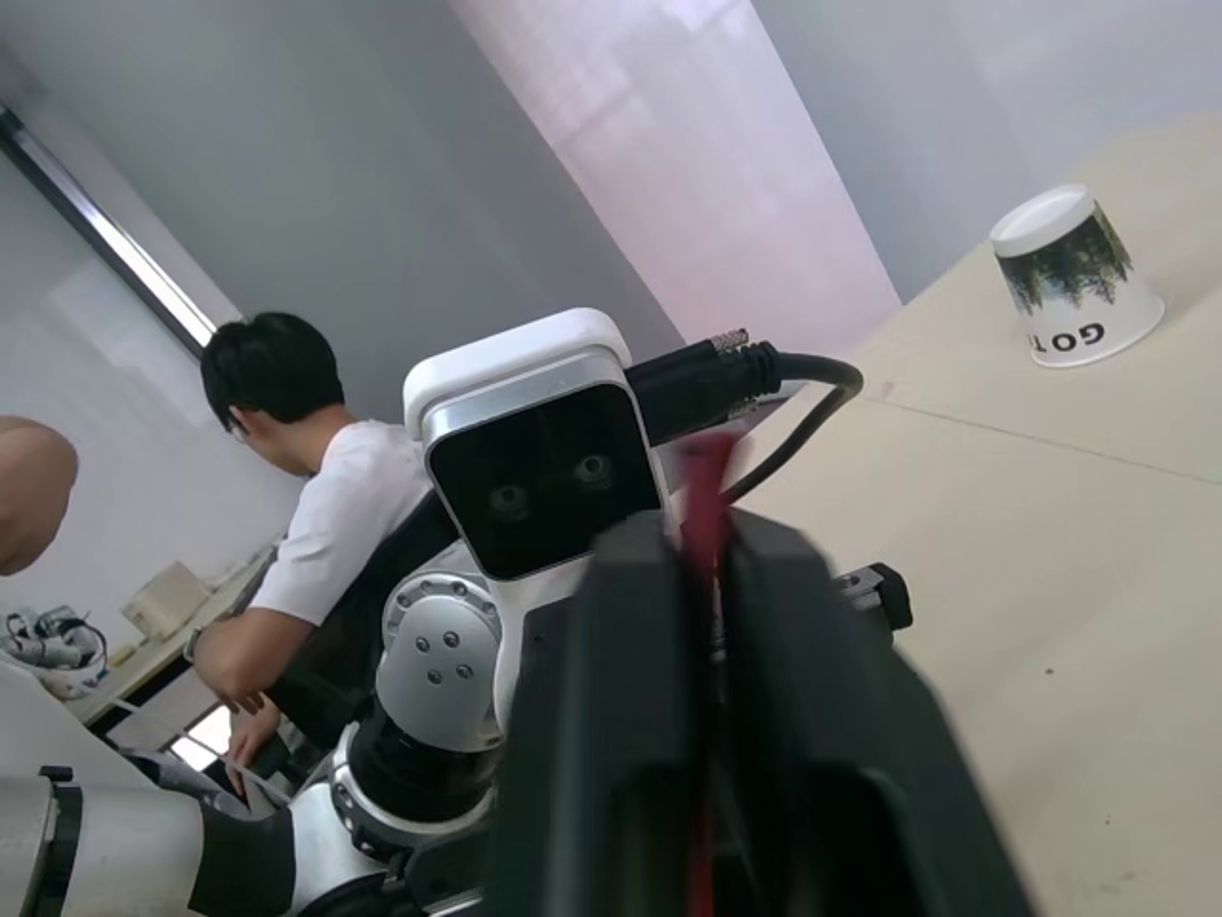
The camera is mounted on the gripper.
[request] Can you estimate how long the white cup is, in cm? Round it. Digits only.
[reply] 11
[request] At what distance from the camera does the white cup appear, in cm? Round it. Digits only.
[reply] 45
